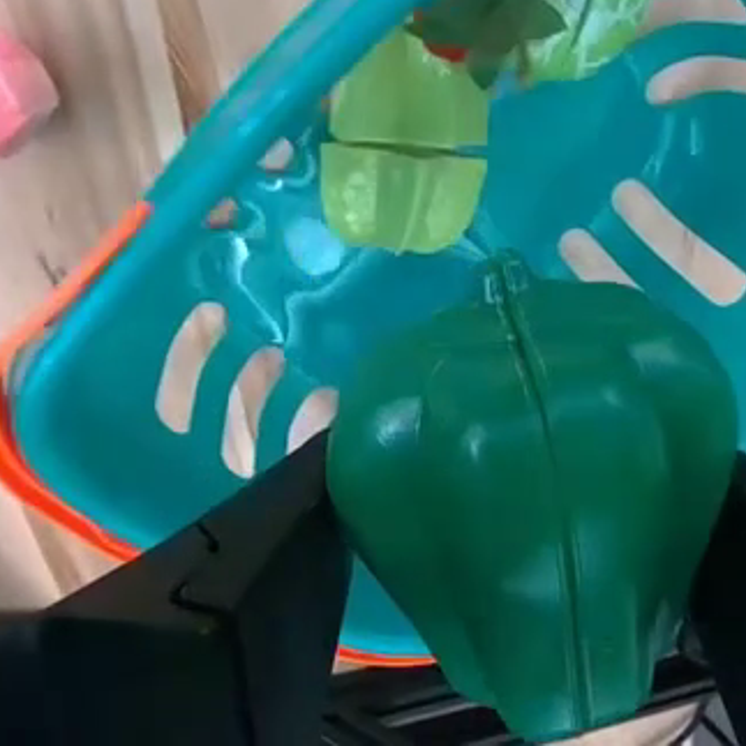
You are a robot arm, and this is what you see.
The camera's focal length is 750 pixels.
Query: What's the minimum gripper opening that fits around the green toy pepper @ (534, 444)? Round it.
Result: 4 cm
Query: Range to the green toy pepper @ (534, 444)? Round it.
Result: 7 cm
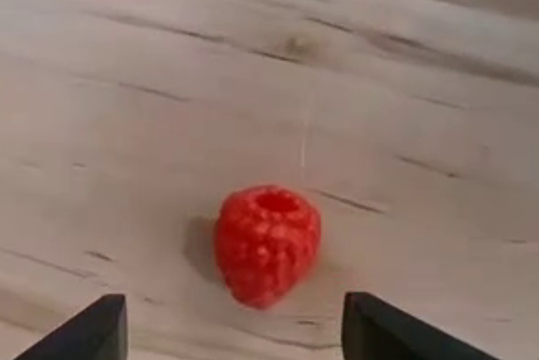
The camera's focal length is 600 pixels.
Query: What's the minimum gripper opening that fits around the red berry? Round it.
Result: 2 cm
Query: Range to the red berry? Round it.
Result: 12 cm
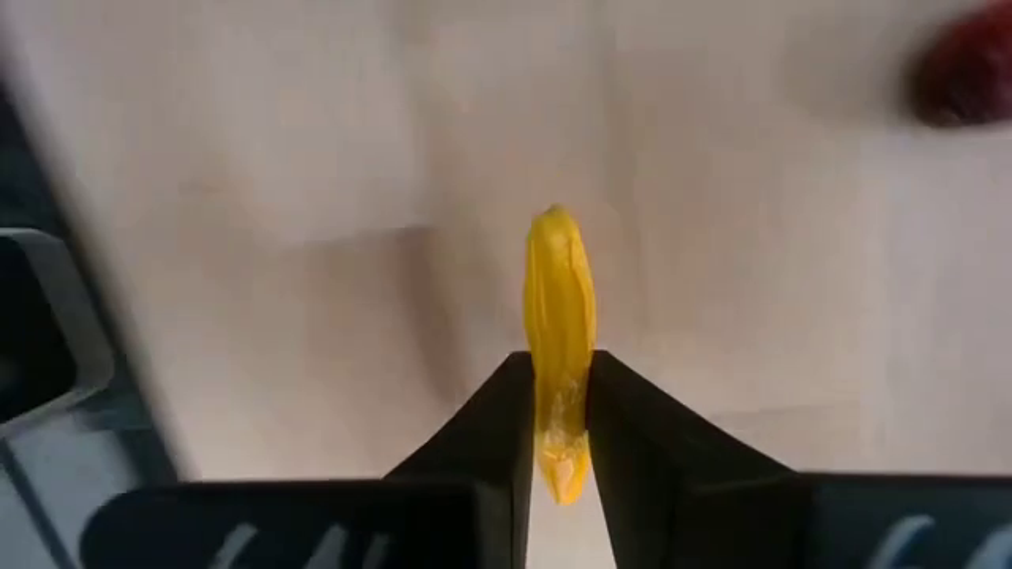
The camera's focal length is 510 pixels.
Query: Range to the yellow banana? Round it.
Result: 10 cm
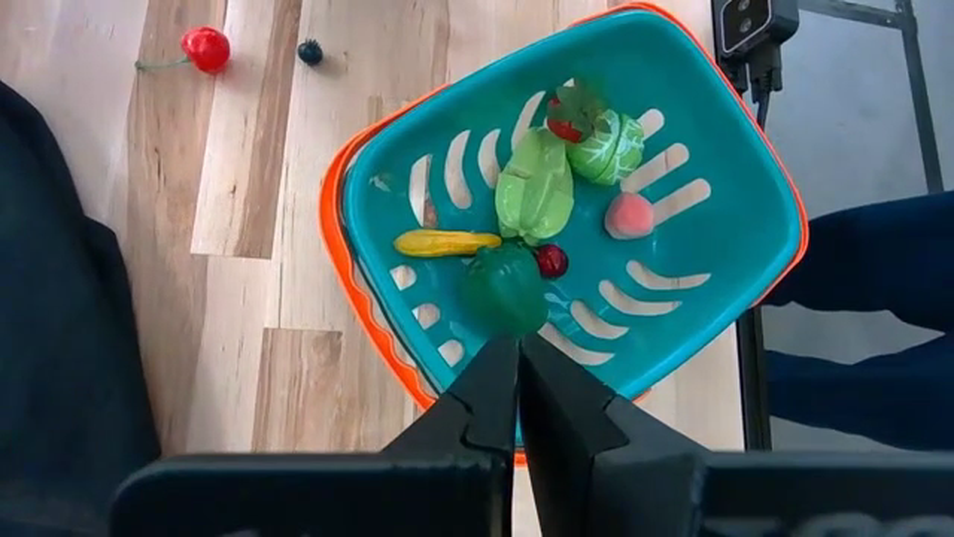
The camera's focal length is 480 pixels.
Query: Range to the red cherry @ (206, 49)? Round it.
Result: 28 cm
